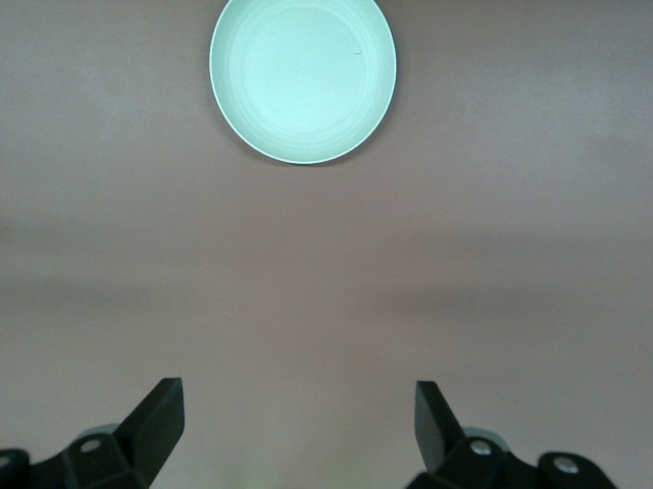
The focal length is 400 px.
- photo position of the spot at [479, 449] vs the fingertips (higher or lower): lower
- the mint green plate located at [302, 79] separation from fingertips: 0.432 m
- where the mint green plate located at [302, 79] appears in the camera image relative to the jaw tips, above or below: above
